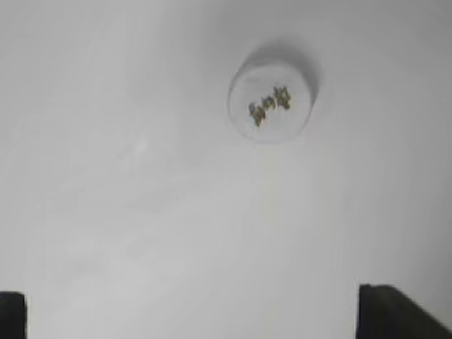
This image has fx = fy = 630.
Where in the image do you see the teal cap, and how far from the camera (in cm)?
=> no teal cap in this image
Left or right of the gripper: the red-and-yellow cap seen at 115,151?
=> red-and-yellow cap not found
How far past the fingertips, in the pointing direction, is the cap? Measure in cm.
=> 10.8 centimetres
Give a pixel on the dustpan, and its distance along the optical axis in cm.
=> not in this picture
